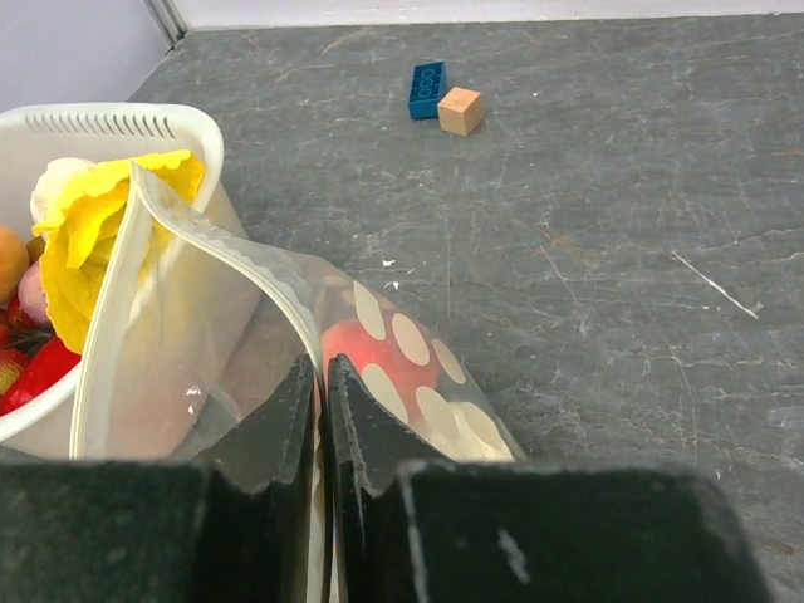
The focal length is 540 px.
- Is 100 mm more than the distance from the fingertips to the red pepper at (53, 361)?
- no
